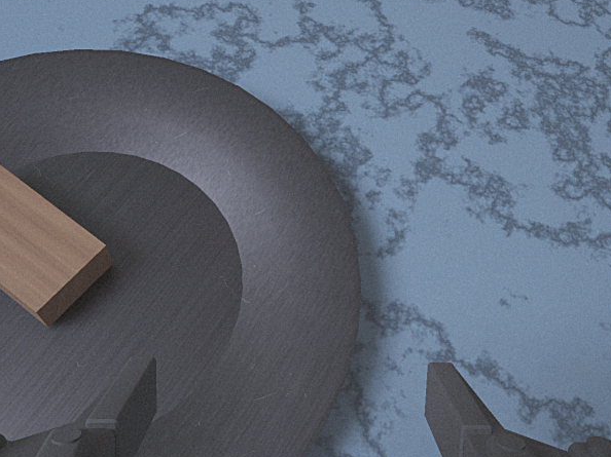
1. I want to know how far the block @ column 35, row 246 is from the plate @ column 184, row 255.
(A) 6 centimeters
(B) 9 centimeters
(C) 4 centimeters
A
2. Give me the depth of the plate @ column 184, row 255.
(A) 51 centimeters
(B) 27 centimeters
B
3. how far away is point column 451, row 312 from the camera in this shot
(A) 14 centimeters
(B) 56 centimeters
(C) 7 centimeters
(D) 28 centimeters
D
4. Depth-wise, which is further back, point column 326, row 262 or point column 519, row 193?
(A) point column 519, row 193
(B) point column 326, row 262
A
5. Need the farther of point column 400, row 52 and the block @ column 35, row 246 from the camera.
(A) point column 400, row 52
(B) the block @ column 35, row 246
A
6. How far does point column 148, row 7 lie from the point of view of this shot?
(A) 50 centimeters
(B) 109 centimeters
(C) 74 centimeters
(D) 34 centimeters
D
